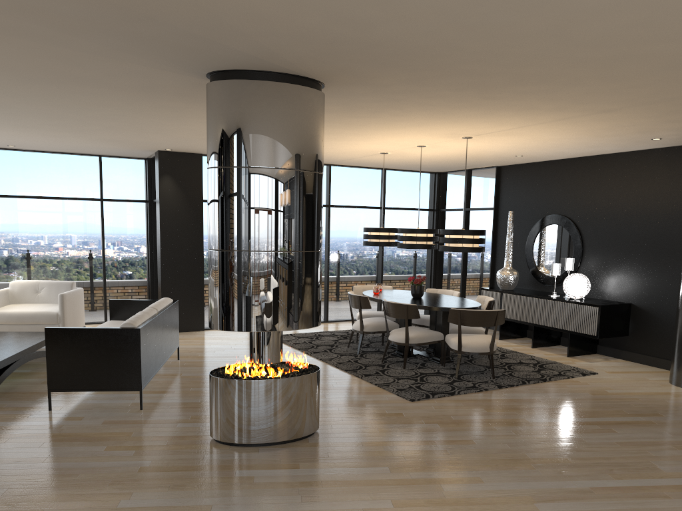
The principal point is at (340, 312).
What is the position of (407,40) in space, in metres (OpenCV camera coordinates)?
(0.38, -1.55, 3.37)

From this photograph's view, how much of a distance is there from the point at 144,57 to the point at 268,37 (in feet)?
3.21

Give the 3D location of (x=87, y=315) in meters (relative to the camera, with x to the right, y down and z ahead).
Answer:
(-4.18, 0.06, 9.69)

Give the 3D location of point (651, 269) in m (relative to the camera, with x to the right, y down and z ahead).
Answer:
(3.93, -0.53, 7.46)

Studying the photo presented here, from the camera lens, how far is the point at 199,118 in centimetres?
595

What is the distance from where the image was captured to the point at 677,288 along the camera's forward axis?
7169 millimetres

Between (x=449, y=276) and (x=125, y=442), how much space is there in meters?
7.62

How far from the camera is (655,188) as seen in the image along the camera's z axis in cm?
737

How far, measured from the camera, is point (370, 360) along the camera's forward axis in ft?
24.2

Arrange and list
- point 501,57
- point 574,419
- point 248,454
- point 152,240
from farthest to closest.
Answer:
1. point 152,240
2. point 574,419
3. point 248,454
4. point 501,57

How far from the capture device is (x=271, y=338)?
4.53 metres

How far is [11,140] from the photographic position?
26.1ft

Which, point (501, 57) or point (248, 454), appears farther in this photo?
point (248, 454)

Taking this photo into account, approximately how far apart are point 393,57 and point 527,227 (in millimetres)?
6136

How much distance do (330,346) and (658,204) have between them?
15.1ft

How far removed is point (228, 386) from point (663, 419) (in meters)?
3.92

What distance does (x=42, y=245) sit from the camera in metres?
9.25

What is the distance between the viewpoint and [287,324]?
4.40m

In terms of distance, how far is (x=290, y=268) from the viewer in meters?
4.35

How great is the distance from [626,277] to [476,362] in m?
2.37

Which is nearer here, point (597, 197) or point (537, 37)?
point (537, 37)

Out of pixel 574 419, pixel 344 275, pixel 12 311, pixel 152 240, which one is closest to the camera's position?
pixel 574 419

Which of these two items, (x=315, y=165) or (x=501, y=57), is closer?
(x=501, y=57)
